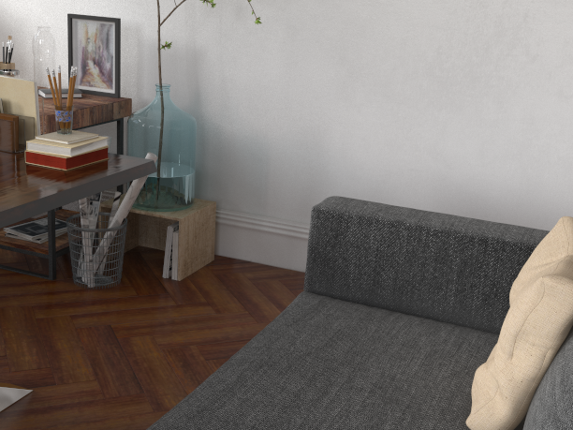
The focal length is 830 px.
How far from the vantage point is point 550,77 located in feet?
11.1

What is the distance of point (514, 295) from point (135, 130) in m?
2.12

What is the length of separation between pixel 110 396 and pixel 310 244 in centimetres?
83

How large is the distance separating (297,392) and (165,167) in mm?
1903

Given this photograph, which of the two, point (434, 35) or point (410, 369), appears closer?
point (410, 369)

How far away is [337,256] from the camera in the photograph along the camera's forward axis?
2.72m

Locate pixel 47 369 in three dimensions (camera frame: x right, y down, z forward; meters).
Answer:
(-0.83, 0.54, 2.88)

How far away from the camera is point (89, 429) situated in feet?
8.29

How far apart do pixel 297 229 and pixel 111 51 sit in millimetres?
1213

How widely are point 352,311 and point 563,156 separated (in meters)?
1.41

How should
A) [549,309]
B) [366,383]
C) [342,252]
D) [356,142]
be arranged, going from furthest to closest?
[356,142] > [342,252] > [366,383] > [549,309]

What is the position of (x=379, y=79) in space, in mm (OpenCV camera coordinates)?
(410, -597, 3663)

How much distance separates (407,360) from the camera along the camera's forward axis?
224 centimetres

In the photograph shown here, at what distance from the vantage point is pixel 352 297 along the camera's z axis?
274 cm

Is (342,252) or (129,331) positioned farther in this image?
(129,331)

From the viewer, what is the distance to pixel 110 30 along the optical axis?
3909 mm

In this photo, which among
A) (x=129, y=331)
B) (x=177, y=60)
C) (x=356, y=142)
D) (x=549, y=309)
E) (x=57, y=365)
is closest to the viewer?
(x=549, y=309)

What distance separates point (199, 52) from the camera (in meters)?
3.97

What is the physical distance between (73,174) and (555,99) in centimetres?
199

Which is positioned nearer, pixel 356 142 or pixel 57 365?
pixel 57 365

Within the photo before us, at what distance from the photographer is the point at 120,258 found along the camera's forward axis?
3755mm

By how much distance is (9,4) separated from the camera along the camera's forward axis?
432 centimetres

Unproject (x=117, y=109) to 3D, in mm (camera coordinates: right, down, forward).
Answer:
(-791, -495, 3902)
